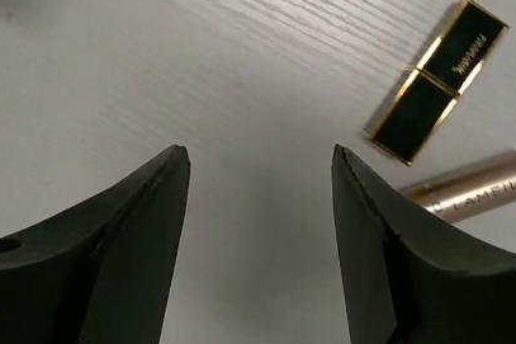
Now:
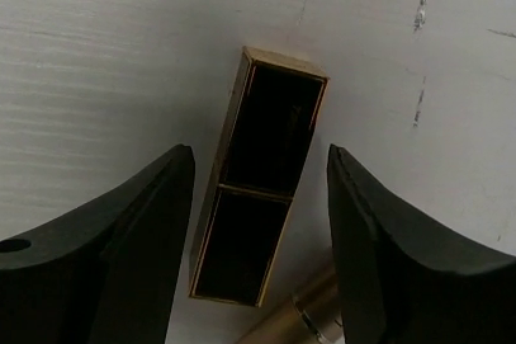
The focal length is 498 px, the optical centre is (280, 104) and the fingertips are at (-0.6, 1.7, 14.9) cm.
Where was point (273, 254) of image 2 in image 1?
[430, 132]
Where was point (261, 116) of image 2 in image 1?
[460, 33]
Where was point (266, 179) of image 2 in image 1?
[446, 77]
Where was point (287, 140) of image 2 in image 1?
[469, 55]
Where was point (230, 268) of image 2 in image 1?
[400, 129]
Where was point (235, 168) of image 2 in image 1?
[431, 61]
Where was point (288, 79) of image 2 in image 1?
[483, 16]
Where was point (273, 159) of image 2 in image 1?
[455, 64]
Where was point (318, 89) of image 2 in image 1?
[500, 30]
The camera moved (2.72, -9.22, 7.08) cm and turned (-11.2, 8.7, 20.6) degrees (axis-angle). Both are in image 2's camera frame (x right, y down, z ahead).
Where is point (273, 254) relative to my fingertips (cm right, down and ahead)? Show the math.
In image 1: (430, 132)
Lens distortion: small
With the camera's turn undone = (430, 132) rotated by (11.2, -8.7, -20.6) degrees = (337, -4)
Parallax in y = -4 − 254 = -258 px
Pixels from centre = -4 − 104 = -108 px
Depth = (focal length × move down − pixels from centre × move ahead) ÷ parallax = (498 × (-9.22) − (-108) × 7.08) ÷ (-258) = (-4591.56 − (-764.64)) ÷ (-258) = -3826.92 ÷ (-258) = 14.8 cm
Right of the camera = (x − centre x) × depth ÷ focal length = (273 − 280) × 14.8 ÷ 498 = -0.2 cm
Down from the camera = (y − centre y) × depth ÷ focal length = (254 − 104) × 14.8 ÷ 498 = 4.5 cm
Offset = (right, down, depth) − fingertips = (-0.2, 4.5, 14.8) − (-0.6, 1.7, 14.9) = (0.4, 2.8, -0.1) cm
Is that point where the fingertips would close? maybe
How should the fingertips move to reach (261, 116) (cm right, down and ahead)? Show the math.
In image 1: (460, 33)
Lens distortion: small
With the camera's turn undone = (460, 33) rotated by (11.2, -8.7, -20.6) degrees = (333, -112)
Parallax in y = -112 − 116 = -228 px
Pixels from centre = -112 − 104 = -216 px
Depth = (focal length × move down − pixels from centre × move ahead) ÷ parallax = (498 × (-9.22) − (-216) × 7.08) ÷ (-228) = (-4591.56 − (-1529.28)) ÷ (-228) = -3062.28 ÷ (-228) = 13.4 cm
Right of the camera = (x − centre x) × depth ÷ focal length = (261 − 280) × 13.4 ÷ 498 = -0.5 cm
Down from the camera = (y − centre y) × depth ÷ focal length = (116 − 104) × 13.4 ÷ 498 = 0.3 cm
Offset = (right, down, depth) − fingertips = (-0.5, 0.3, 13.4) − (-0.6, 1.7, 14.9) = (0.1, -1.4, -1.5) cm
Is that point where the fingertips would close? no
